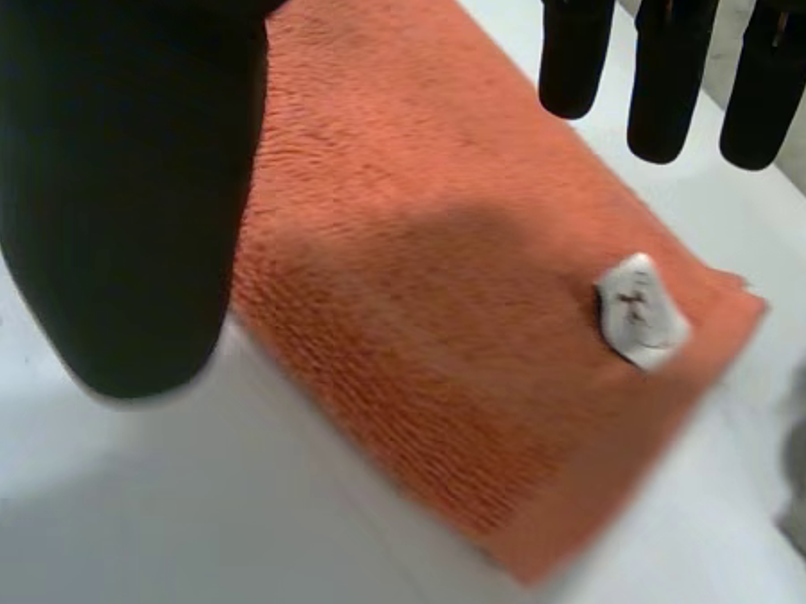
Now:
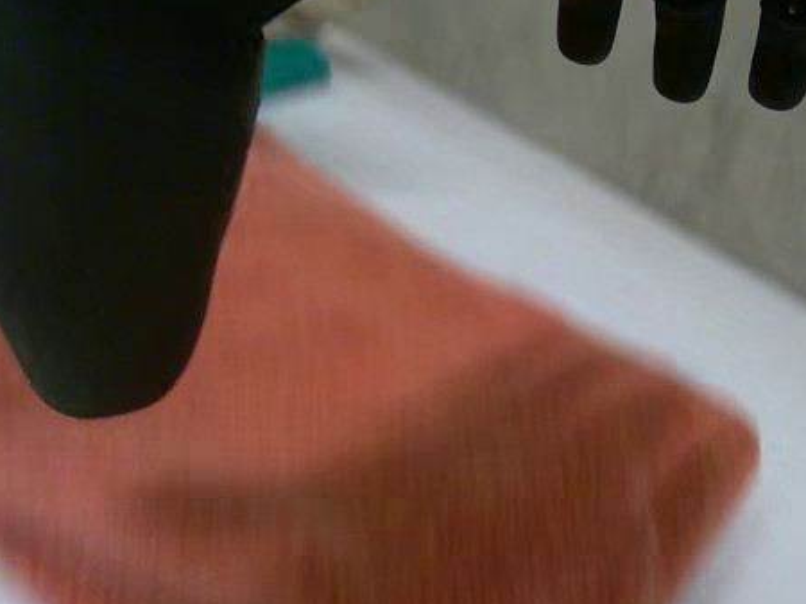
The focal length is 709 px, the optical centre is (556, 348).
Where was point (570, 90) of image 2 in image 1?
out of view
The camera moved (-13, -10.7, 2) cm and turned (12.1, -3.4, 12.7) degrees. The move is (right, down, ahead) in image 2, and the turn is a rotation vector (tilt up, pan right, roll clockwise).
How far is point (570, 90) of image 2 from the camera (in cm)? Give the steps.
Same point in image 1: out of view, so can't triangulate
Depth ≈ 70.9 cm
